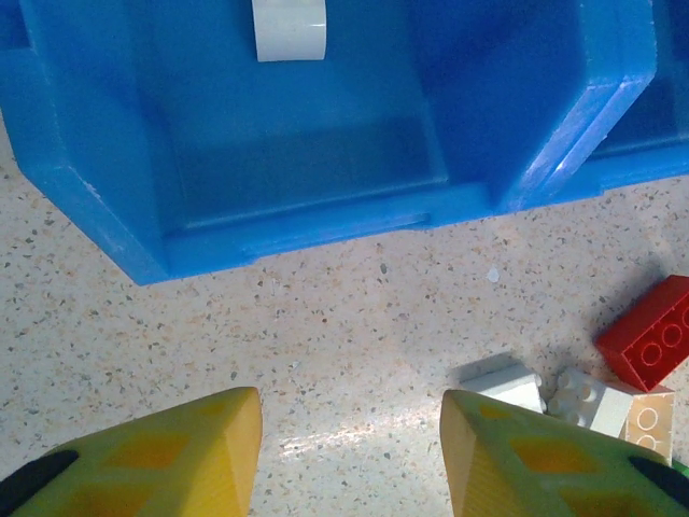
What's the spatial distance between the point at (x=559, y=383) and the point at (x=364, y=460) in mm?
121 millimetres.
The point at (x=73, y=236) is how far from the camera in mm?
195 millimetres.
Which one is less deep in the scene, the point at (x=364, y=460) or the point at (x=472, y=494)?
The point at (x=472, y=494).
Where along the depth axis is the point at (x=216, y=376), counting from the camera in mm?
213 millimetres.
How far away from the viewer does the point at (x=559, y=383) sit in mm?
242 millimetres.
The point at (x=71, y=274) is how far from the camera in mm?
197 millimetres.
